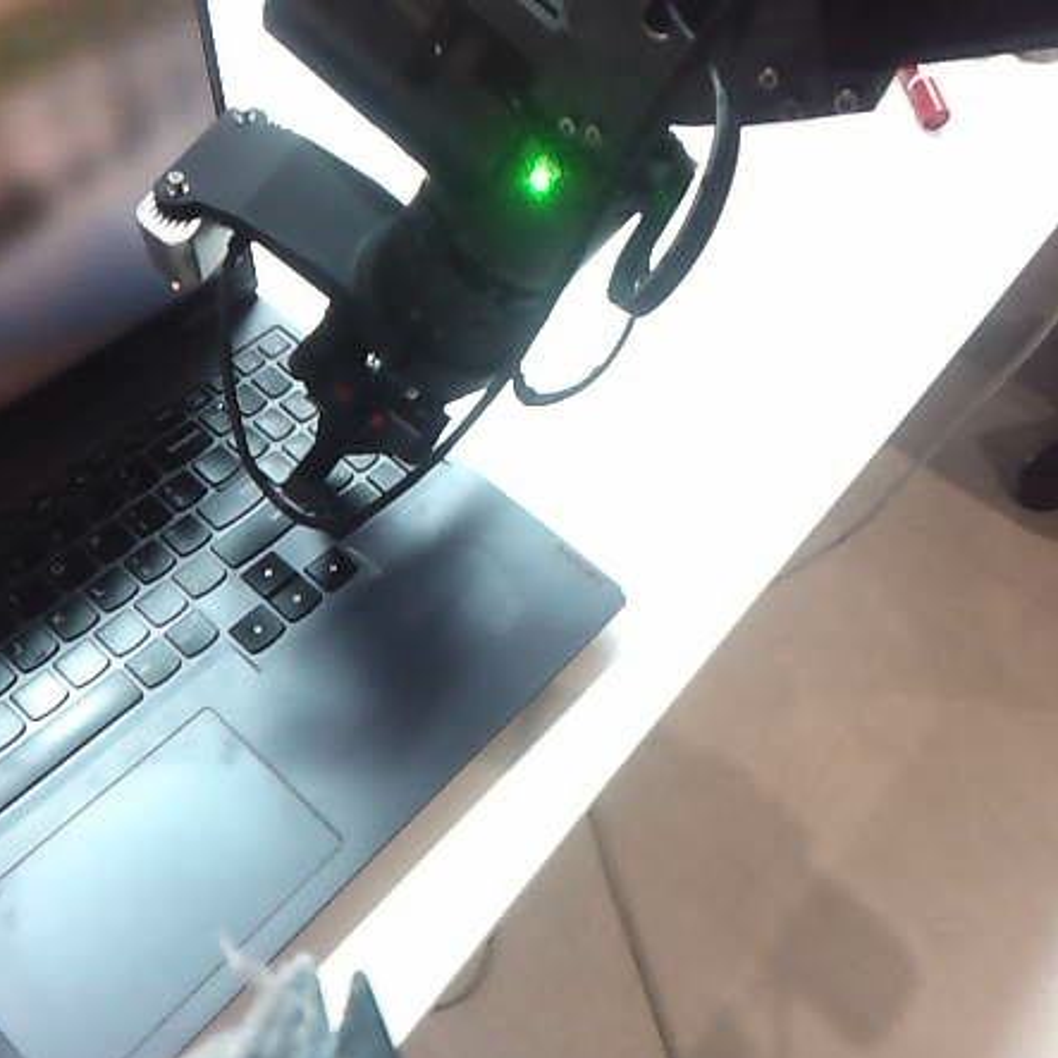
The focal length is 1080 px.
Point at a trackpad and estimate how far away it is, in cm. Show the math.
Pixel: (94, 937)
Edge pixels: (65, 828), (208, 978)
Span in the image = √((208 - 65)² + (978 - 828)²) = 207 px
True span ≈ 7.4 cm
Distance = focal length × true span / span in the image = 1080 × 7.4 / 207 = 38.6 cm
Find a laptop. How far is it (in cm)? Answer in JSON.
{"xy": [25, 717], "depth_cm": 40.7}
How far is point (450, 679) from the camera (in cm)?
43.0
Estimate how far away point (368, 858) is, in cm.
39.0
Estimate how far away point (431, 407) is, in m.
0.381
